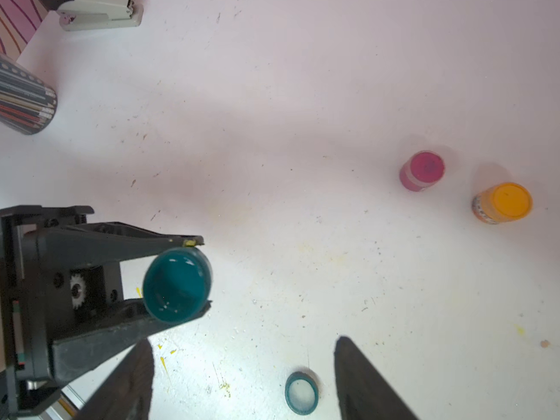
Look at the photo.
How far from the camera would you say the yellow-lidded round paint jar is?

26.7 centimetres.

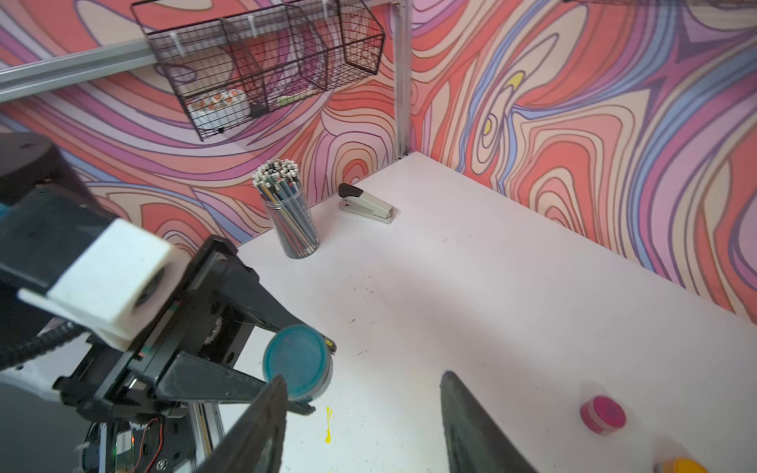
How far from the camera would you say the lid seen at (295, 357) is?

13.6 centimetres.

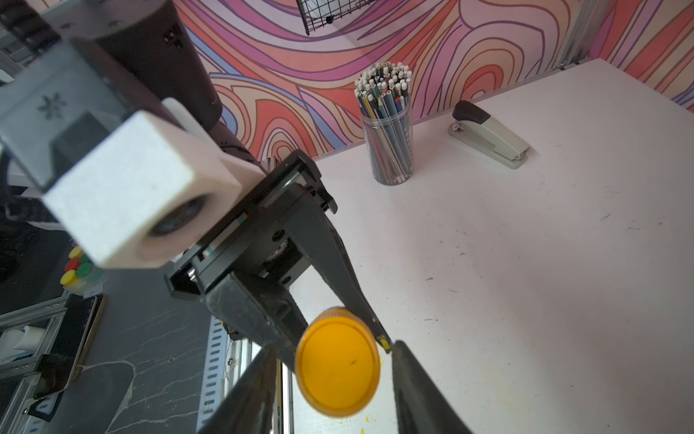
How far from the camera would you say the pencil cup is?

39.6 centimetres.

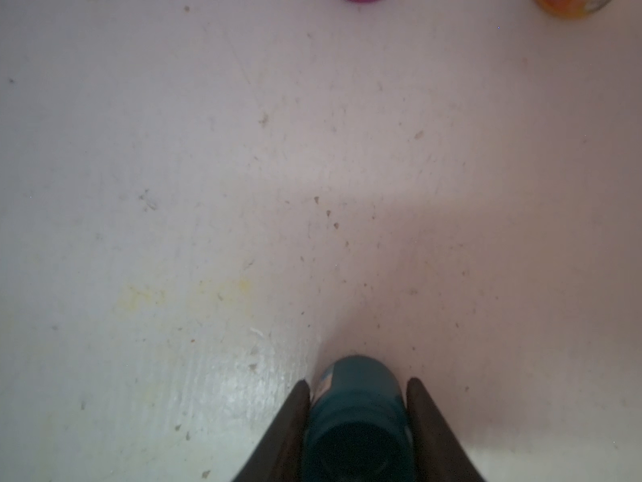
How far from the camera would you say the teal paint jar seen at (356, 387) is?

8.0 centimetres.

